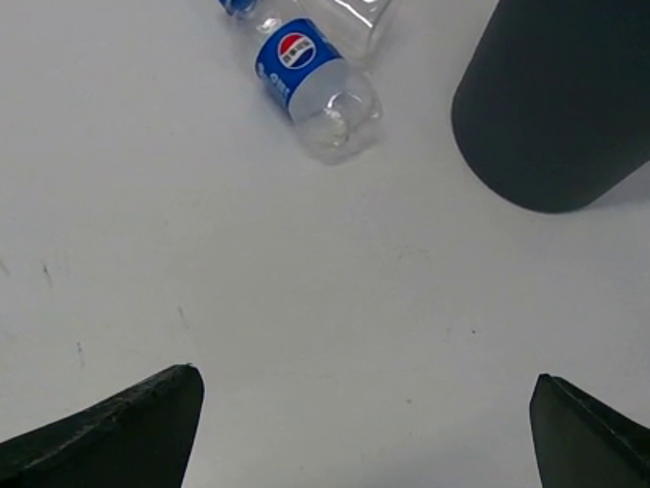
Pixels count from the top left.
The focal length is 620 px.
### In the frame, is the bin located at (607, 77) to the right or to the left of the blue-label bottle located at (302, 69)? Format: JSON
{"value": "right"}

### Does a forward translation of 800 millimeters carry the gripper's fingertips past the point level with the blue-label bottle located at (302, 69)? Format: JSON
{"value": true}

